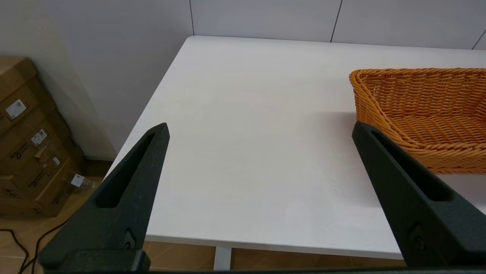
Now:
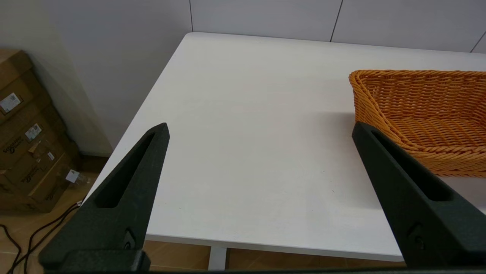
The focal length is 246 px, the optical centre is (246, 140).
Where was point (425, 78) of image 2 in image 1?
[426, 76]
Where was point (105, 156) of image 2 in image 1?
[109, 160]
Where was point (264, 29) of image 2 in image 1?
[264, 31]
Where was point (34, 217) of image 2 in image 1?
[41, 222]
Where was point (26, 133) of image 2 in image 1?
[32, 138]
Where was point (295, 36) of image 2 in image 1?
[296, 37]
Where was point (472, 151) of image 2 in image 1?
[473, 148]
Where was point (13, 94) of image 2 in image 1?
[19, 101]
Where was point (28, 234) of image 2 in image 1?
[35, 239]
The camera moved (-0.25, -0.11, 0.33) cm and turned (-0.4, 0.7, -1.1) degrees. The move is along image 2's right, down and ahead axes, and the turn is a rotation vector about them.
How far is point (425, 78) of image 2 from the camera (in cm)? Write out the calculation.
Same point in image 1: (426, 76)
Lens distortion: small
With the camera's turn undone = (426, 76) rotated by (0.4, -0.7, 1.1) degrees = (423, 78)
Disparity in x = 423 - 425 = -2 px, too small to triangulate
Depth by eye ≈ 40.8 cm
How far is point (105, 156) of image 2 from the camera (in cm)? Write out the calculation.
Same point in image 1: (109, 160)
Lens distortion: small
With the camera's turn undone = (109, 160) rotated by (0.4, -0.7, 1.1) degrees = (105, 156)
Disparity in x = 105 - 105 = 0 px, too small to triangulate
Depth by eye ≈ 116.9 cm
